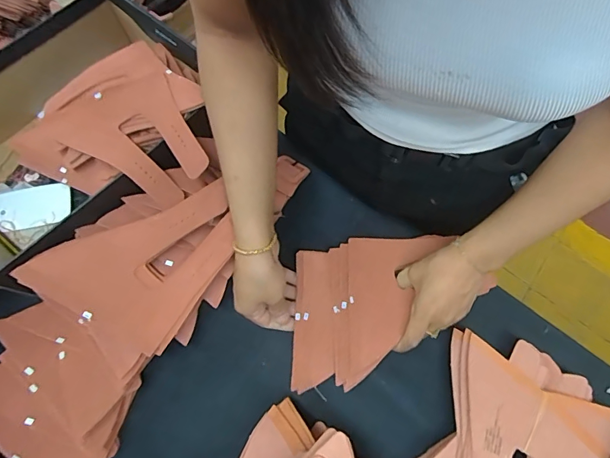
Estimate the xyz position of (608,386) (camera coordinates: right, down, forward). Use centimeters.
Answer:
(36.5, 18.9, 48.8)

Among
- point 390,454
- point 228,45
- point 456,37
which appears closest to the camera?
point 456,37

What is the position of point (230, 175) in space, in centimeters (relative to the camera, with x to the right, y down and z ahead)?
(-7.1, -5.3, 41.8)

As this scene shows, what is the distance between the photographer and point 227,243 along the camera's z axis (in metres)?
0.47

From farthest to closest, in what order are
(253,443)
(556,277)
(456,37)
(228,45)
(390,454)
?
1. (556,277)
2. (390,454)
3. (253,443)
4. (228,45)
5. (456,37)

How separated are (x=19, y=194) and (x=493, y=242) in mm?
587

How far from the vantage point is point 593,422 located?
0.43m

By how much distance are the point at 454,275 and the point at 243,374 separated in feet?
0.87

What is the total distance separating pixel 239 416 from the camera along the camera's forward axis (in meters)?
0.49

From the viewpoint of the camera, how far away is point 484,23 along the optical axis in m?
0.20

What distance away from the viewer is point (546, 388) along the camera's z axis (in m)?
0.45

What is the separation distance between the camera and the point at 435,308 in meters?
0.45

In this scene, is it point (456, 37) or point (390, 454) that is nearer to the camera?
point (456, 37)

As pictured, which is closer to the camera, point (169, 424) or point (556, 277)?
point (169, 424)

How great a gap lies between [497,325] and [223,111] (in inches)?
16.55

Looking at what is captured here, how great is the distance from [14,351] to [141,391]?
136 millimetres

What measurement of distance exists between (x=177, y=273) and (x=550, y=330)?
0.45 metres

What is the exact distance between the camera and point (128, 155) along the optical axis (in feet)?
1.59

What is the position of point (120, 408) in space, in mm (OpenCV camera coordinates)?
(-191, 186, 476)

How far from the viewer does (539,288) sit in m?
1.27

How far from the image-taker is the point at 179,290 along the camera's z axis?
1.543 feet

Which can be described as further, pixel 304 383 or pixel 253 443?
pixel 304 383

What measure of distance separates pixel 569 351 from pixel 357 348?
0.878 ft
